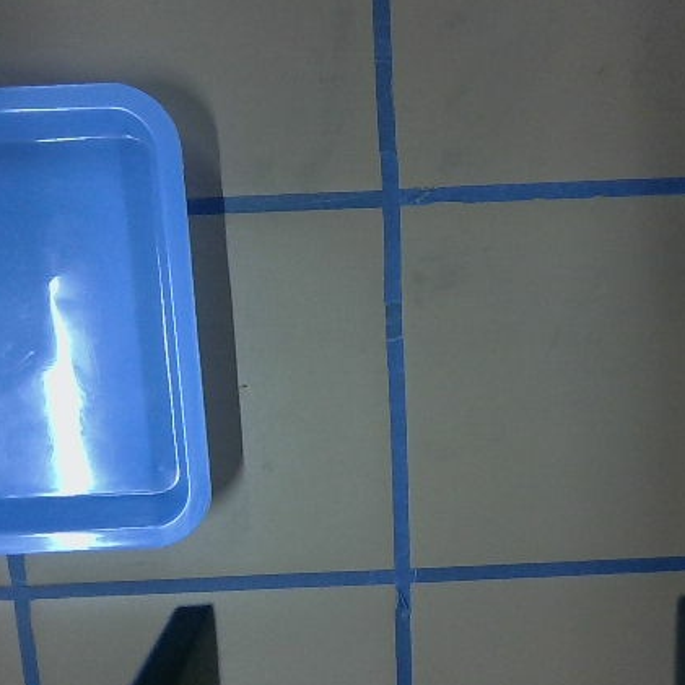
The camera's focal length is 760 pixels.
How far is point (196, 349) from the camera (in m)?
0.432
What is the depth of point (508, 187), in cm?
44.7
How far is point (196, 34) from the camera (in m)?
0.428
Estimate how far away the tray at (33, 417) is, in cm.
43.5
